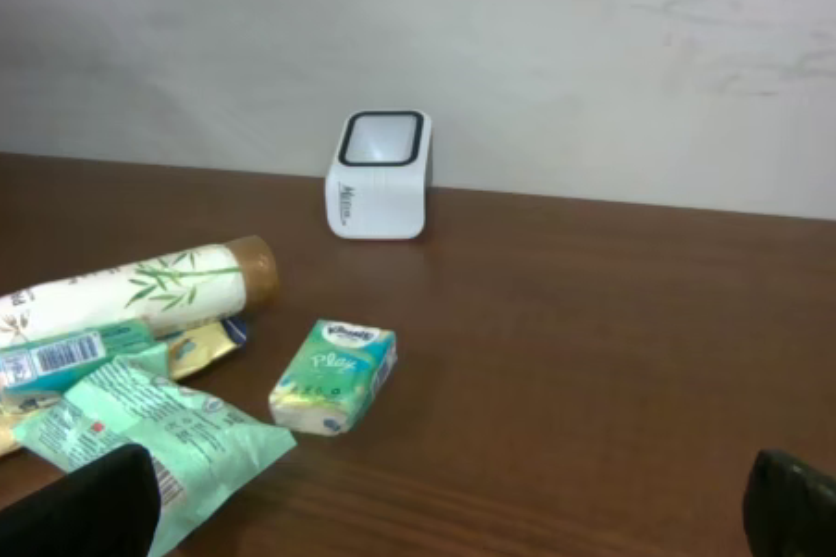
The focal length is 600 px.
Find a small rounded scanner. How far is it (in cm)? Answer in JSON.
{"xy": [381, 169], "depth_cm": 53.5}
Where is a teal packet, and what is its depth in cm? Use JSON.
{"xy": [213, 446], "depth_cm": 29.2}
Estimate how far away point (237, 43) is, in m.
0.640
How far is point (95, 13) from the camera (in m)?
0.670
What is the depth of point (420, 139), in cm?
56.6
